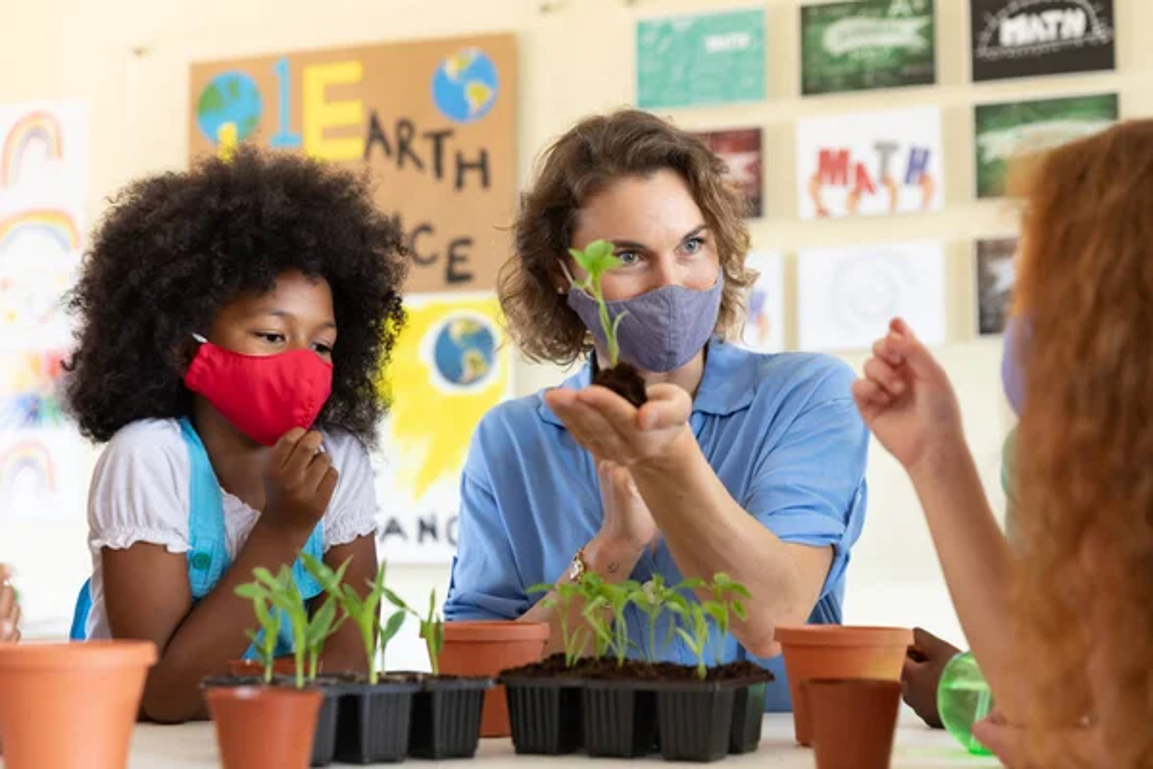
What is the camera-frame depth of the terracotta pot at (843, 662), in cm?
111.0
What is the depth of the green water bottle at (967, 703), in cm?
110.3
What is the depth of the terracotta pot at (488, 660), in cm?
118.7
